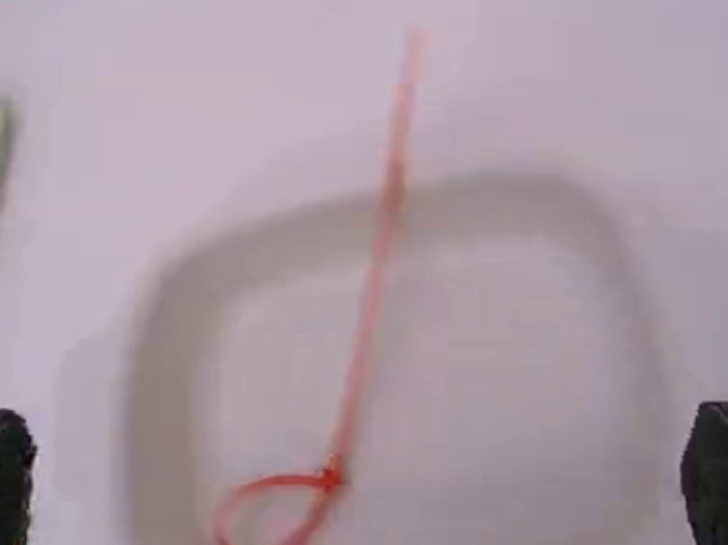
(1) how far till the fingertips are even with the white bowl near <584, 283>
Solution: 14.7 centimetres.
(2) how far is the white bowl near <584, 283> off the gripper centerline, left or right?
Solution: 7.7 centimetres to the right.
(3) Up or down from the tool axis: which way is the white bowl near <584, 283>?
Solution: Down.
